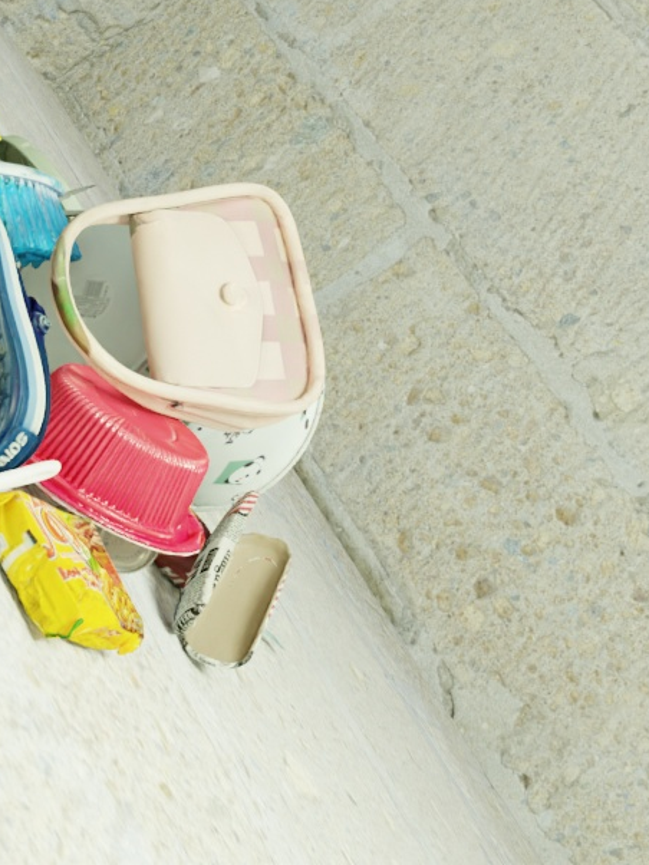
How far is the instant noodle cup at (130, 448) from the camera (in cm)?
98.3
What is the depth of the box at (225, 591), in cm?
110.9
